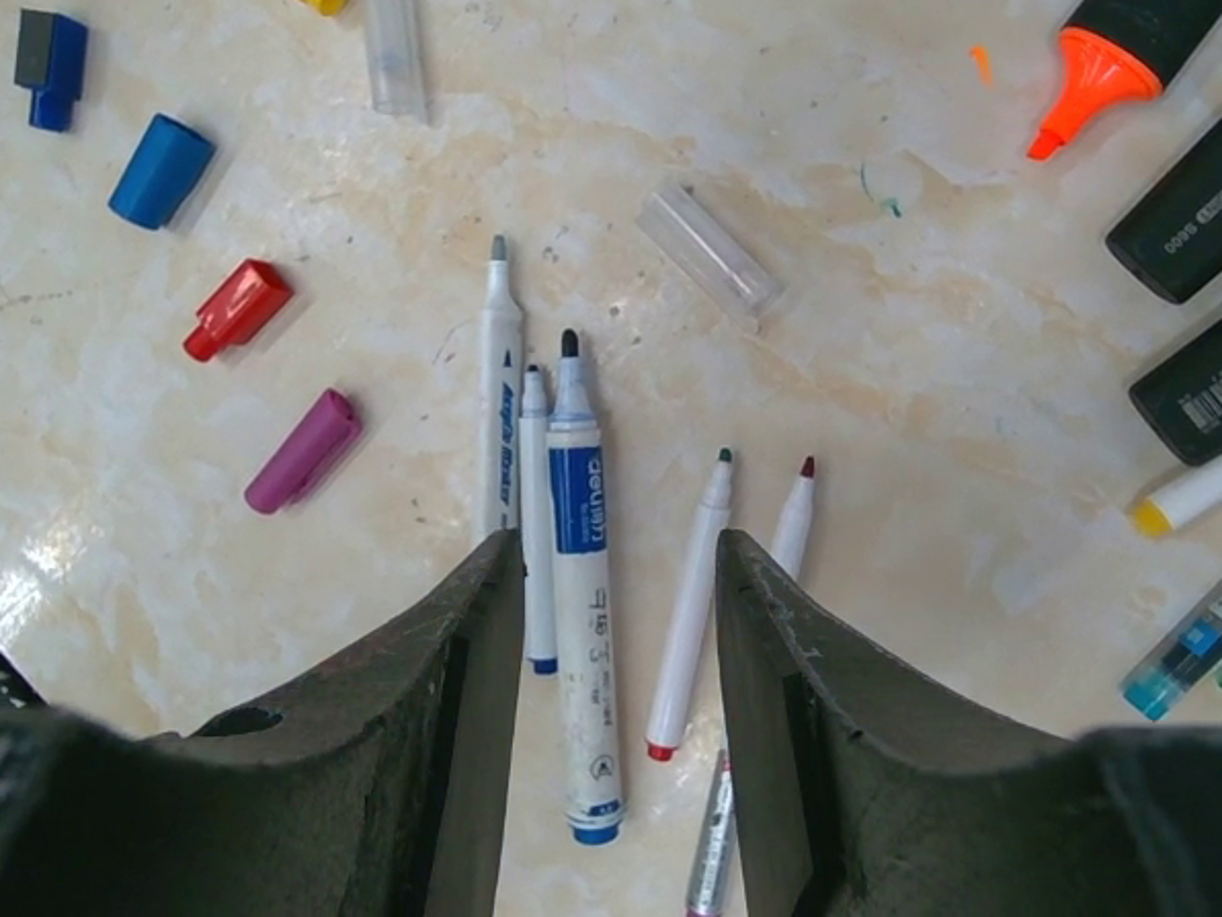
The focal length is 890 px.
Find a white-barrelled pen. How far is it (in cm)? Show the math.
Location: (677, 671)
Endpoints: (659, 760), (725, 449)
Size in pixels = √((725 - 659)² + (760 - 449)²) = 318 px
Physical size ≈ 8.6 cm
Depth = focal length · physical size / size in pixels = 890 · 8.6 / 318 = 24.1 cm
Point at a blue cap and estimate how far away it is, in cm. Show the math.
Location: (169, 163)
Endpoints: (135, 222), (189, 127)
Size in pixels = √((189 - 135)² + (222 - 127)²) = 109 px
Physical size ≈ 3.2 cm
Depth = focal length · physical size / size in pixels = 890 · 3.2 / 109 = 26.1 cm
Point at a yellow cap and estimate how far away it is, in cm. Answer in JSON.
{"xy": [1147, 517], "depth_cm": 21.5}
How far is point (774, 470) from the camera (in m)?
0.237
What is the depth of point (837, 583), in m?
0.236
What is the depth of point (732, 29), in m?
0.231
